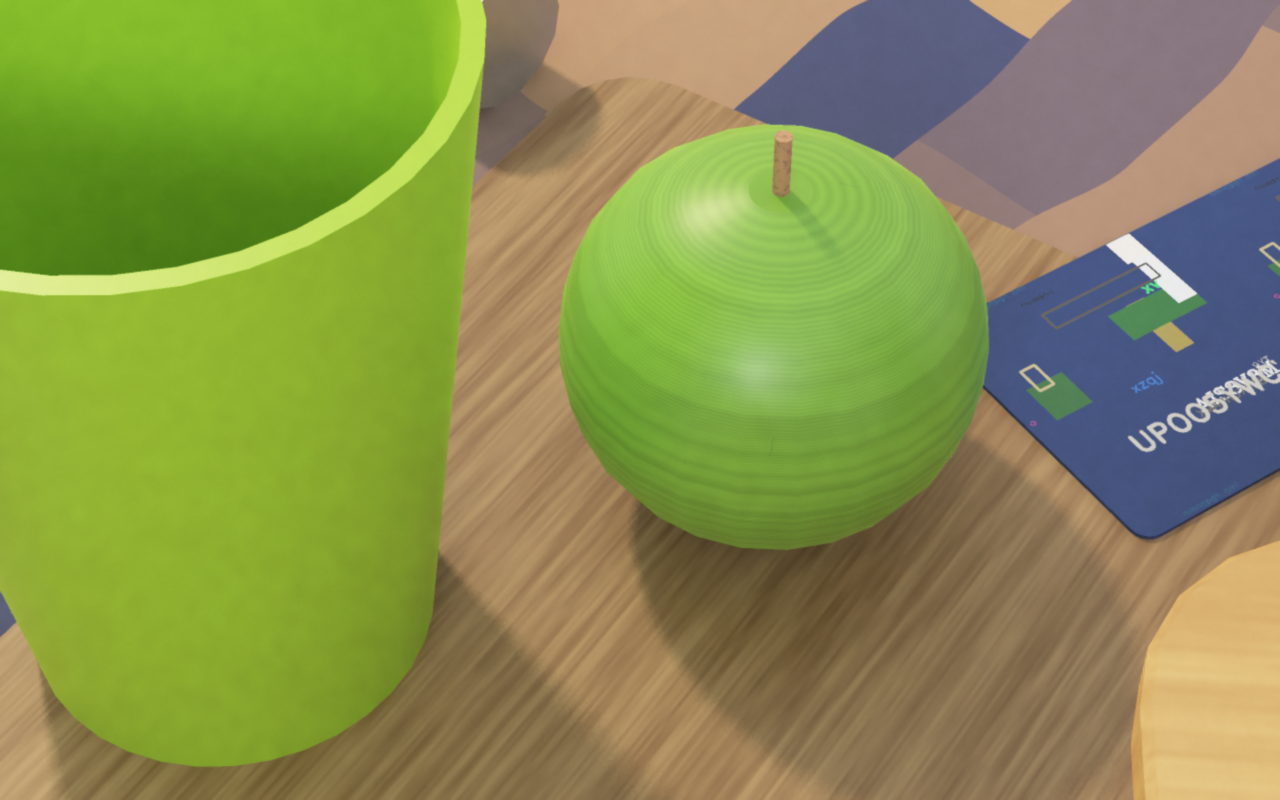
Q: Say whether the spot at 1095,773 is located less than 30 inches from the camera that shot this.
[1] Yes
[2] No
A: [1]
Q: Distance of the spot at 1145,634 from the lens?
[1] 15 inches
[2] 24 inches
A: [1]
Q: Given the spot at 1256,363 and the spot at 1241,636, return the one closer to the camera.
[1] the spot at 1256,363
[2] the spot at 1241,636
A: [2]
